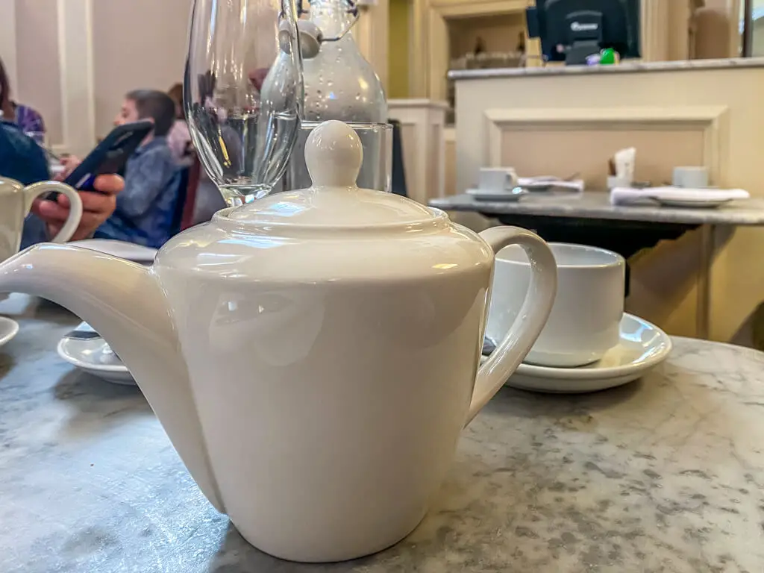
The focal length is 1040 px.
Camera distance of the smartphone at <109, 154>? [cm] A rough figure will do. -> 104
